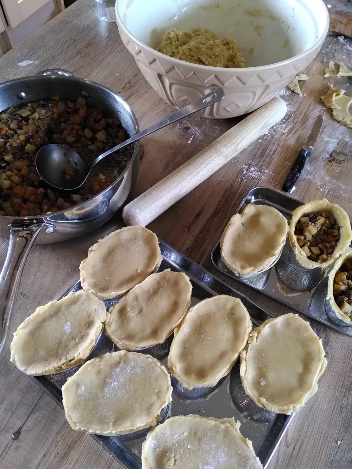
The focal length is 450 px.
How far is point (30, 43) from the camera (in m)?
1.00
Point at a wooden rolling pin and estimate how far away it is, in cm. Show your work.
Location: (202, 165)
Endpoints: (125, 222), (284, 103)
Size in the image = sqrt((284 - 125)**2 + (222 - 103)**2) = 199 px
Physical size ~ 33.6 cm
Distance from the camera = focal length * physical size / size in the image = 450 * 33.6 / 199 = 76.0 cm
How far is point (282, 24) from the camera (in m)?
0.85
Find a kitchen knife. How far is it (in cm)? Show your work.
Location: (302, 156)
Endpoints: (285, 191), (321, 117)
Size in the image = sqrt((321 - 285)**2 + (191 - 117)**2) = 82 px
Physical size ~ 15.3 cm
Distance from the camera = focal length * physical size / size in the image = 450 * 15.3 / 82 = 84.0 cm
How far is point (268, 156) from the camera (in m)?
0.85
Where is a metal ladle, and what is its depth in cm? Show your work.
Location: (69, 158)
Endpoints: (40, 175), (222, 96)
Size in the image = sqrt((222 - 40)**2 + (175 - 96)**2) = 198 px
Physical size ~ 33.1 cm
Distance from the camera = focal length * physical size / size in the image = 450 * 33.1 / 198 = 75.2 cm
